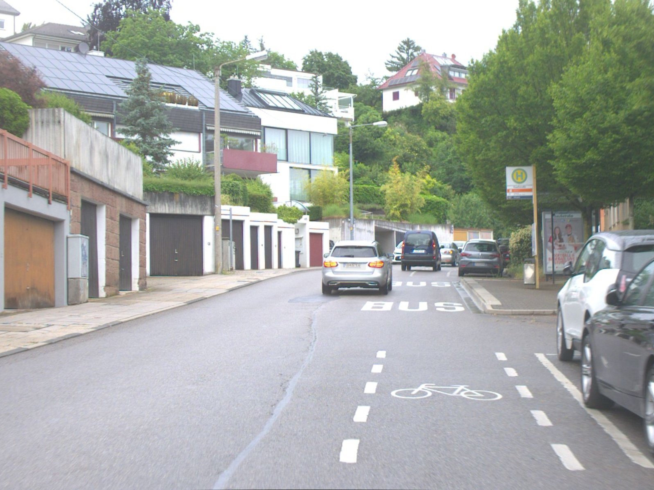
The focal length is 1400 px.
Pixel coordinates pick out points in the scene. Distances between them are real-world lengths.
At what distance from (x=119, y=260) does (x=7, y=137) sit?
9536mm

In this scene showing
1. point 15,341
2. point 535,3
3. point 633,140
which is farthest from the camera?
point 535,3

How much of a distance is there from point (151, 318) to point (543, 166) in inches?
681

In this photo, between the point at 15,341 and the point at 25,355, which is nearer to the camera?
the point at 25,355

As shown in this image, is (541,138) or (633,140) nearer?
(633,140)

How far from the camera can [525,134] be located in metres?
37.5

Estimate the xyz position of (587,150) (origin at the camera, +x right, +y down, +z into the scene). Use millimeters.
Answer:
(5875, -2118, 31636)

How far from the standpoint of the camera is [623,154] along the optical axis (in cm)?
3079

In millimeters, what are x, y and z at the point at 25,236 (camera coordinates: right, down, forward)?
(-6080, -176, 28174)

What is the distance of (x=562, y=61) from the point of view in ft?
123

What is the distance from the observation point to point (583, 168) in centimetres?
3160

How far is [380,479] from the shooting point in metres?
8.60

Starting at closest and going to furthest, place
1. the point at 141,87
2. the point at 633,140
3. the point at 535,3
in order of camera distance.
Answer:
the point at 633,140
the point at 535,3
the point at 141,87

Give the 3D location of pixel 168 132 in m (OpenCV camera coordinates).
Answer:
(-8.73, -6.16, 77.08)

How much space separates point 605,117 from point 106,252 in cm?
1271

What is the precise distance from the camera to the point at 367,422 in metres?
11.3

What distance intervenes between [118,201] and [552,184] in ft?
46.2

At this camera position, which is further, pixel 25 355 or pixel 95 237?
pixel 95 237

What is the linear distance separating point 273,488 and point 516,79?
1206 inches

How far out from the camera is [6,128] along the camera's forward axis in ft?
86.1

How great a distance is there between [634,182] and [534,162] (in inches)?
465

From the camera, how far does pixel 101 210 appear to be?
113ft

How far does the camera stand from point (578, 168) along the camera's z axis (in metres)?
31.5
